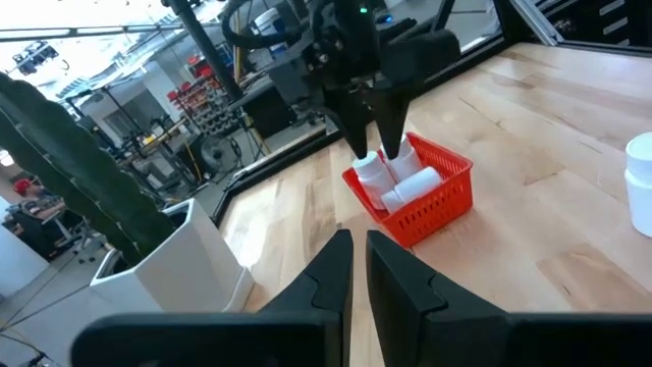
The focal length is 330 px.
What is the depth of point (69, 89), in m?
3.749
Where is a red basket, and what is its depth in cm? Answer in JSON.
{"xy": [431, 212], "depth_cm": 34.6}
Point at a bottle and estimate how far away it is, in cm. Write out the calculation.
Position in the image: (420, 184)
Endpoints: (384, 204), (438, 173)
Apparent size = √((438 - 384)² + (204 - 173)²) = 62 px
Physical size ≈ 7.3 cm
Distance from the camera = focal length · physical size / apparent size = 330 · 7.3 / 62 = 38.9 cm
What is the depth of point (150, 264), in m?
0.343
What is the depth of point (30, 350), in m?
2.735
